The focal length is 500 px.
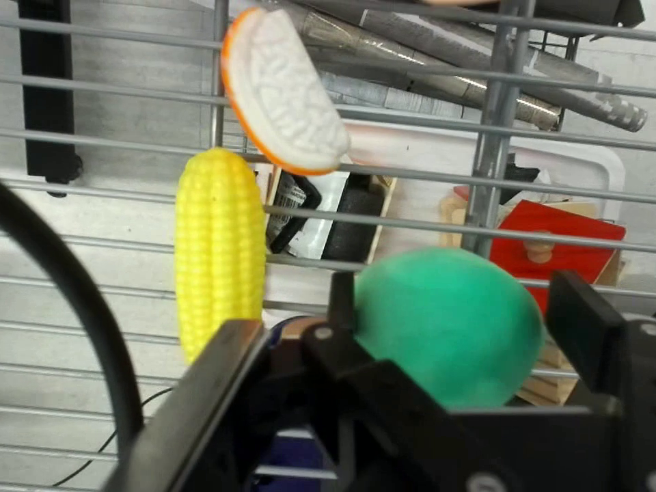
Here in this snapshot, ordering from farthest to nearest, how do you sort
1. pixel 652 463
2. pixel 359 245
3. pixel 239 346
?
pixel 359 245, pixel 239 346, pixel 652 463

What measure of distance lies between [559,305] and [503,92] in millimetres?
114

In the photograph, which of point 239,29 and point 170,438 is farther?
point 239,29

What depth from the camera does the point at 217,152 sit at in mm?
187

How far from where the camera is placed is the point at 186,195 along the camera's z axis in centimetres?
18.2

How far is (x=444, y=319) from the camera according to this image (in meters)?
0.154

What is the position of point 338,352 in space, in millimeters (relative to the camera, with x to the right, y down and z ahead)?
(2, 24, 110)

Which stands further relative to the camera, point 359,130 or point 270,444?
point 359,130

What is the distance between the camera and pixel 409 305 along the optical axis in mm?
157

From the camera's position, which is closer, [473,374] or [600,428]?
[600,428]

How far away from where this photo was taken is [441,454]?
71mm

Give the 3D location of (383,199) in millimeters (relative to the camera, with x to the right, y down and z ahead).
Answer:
(65, -55, 583)

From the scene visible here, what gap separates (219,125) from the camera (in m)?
0.204

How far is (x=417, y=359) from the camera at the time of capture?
15.1 centimetres

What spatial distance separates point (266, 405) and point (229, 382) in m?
0.019

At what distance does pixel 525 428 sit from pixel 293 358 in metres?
0.054

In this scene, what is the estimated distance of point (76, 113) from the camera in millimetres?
944

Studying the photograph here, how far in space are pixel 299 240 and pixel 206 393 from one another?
49.4cm

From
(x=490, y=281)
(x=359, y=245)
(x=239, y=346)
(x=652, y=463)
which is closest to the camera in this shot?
(x=652, y=463)

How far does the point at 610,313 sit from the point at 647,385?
0.040 meters

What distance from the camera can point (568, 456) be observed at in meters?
0.080

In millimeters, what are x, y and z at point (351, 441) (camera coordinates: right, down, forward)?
(5, 41, 104)
